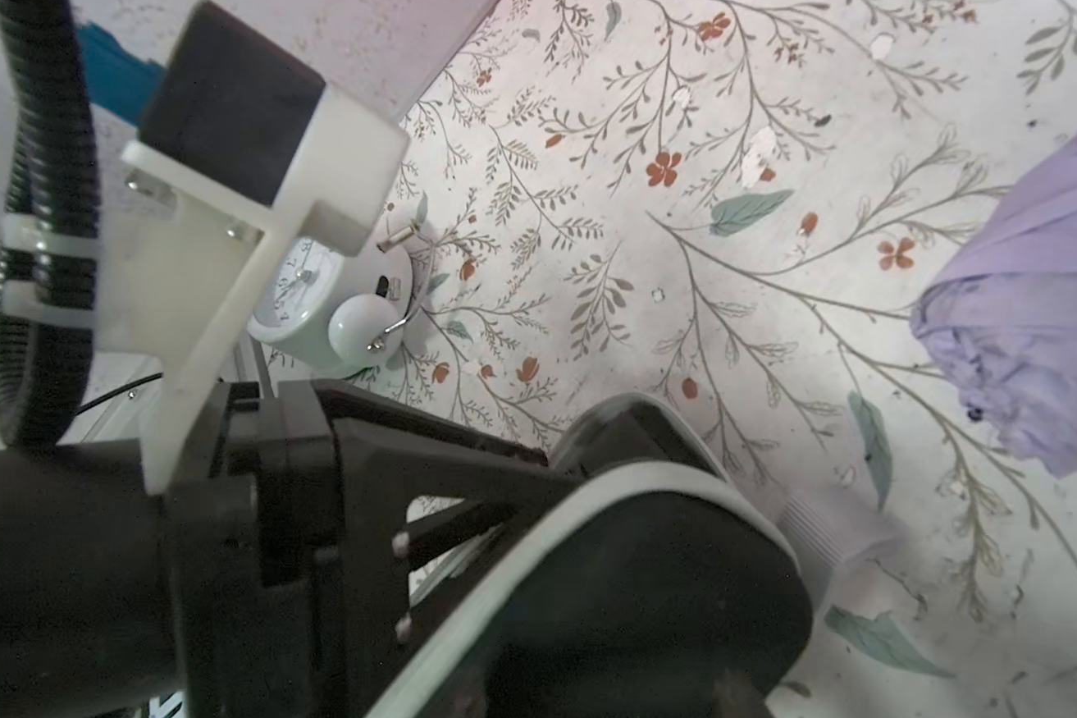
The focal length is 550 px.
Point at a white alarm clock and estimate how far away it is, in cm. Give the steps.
Pixel: (330, 313)
Edge pixels: (305, 364), (378, 242)
Size in the image = sqrt((378 - 305)^2 + (364 - 242)^2) = 142 px
Real size: about 7.3 cm
Distance from the camera = focal length * real size / size in the image = 550 * 7.3 / 142 = 28.3 cm
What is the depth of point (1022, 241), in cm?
12.7
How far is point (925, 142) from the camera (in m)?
0.193
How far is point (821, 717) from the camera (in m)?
0.150
